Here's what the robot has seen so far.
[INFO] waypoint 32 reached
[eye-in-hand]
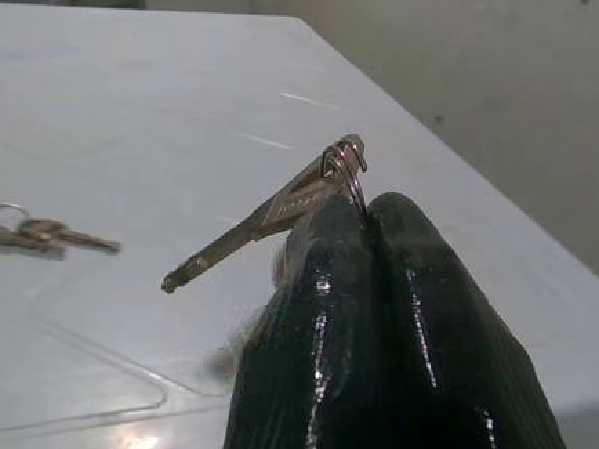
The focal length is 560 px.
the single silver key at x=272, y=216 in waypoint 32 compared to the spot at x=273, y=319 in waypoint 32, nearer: The spot at x=273, y=319 in waypoint 32.
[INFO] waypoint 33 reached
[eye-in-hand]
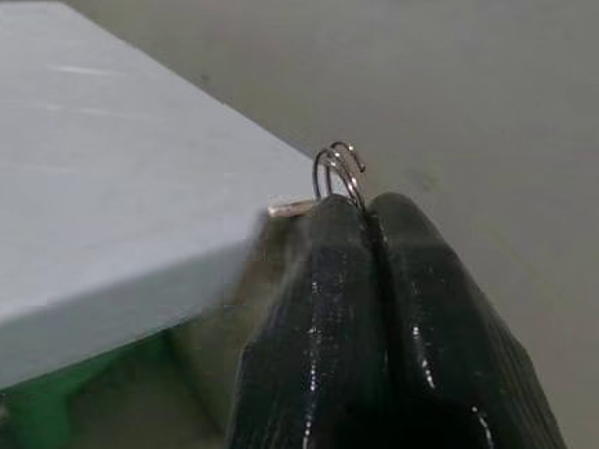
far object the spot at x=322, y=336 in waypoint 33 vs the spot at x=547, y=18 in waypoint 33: The spot at x=547, y=18 in waypoint 33.
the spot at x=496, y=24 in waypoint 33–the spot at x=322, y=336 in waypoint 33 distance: 40 cm.
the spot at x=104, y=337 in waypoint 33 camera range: 27 cm.
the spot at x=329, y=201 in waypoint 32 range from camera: 10 cm.
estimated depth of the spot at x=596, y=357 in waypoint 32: 26 cm.
